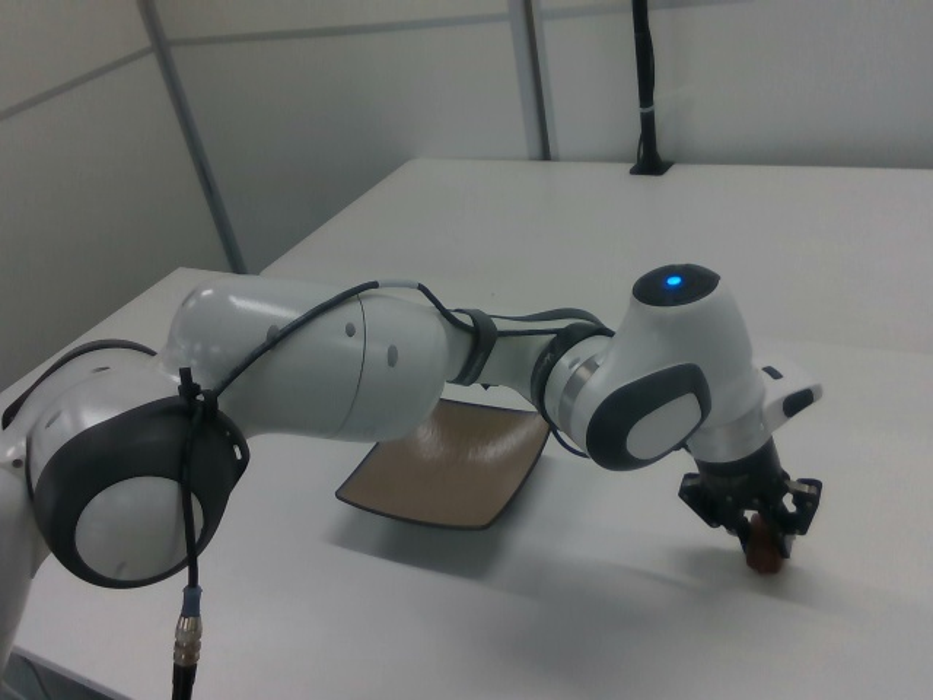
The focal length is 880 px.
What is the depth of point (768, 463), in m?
0.809
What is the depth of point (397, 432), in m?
0.613
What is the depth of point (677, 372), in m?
0.705
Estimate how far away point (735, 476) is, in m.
0.805
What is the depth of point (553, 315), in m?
0.805
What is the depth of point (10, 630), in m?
0.564
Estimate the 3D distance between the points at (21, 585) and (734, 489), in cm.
58.8
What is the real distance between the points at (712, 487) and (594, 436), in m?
0.191
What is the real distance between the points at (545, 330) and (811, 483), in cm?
29.7
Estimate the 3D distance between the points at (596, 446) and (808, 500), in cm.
24.9
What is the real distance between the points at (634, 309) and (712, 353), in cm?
7.1
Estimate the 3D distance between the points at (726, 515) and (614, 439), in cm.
24.7
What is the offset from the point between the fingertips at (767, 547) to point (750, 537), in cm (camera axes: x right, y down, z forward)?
-1.6, -0.9, 0.8
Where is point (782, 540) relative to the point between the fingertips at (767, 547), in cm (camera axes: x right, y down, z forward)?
0.2, -1.5, -3.6
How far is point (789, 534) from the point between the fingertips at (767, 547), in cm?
4.7
